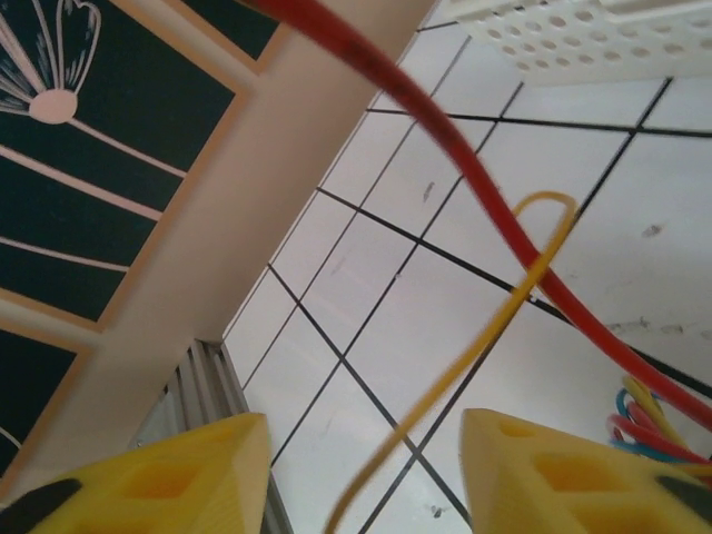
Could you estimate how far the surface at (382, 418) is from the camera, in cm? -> 26.1 centimeters.
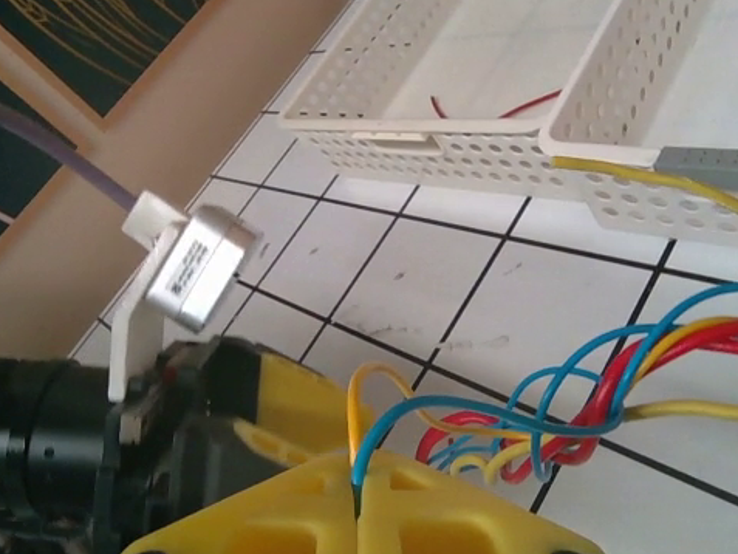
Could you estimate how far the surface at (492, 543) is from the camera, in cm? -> 6.9 centimeters.
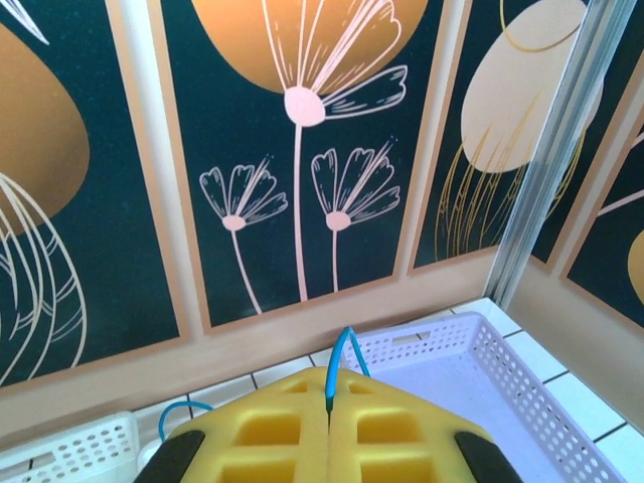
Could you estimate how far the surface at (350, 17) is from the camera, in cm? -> 41.3 centimeters.
